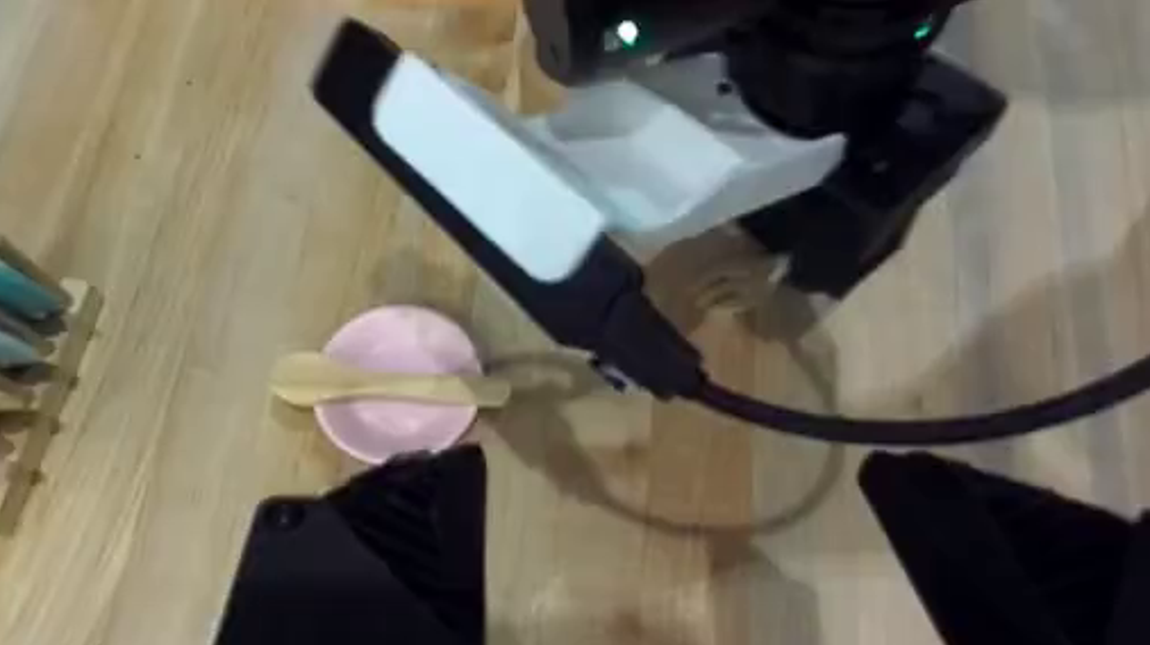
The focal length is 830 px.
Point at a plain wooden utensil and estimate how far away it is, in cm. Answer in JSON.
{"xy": [317, 380], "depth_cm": 37.8}
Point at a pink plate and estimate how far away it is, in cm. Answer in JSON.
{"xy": [401, 339], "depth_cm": 39.5}
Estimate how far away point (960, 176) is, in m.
0.420
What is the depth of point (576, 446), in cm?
38.0
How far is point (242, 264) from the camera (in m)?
0.423
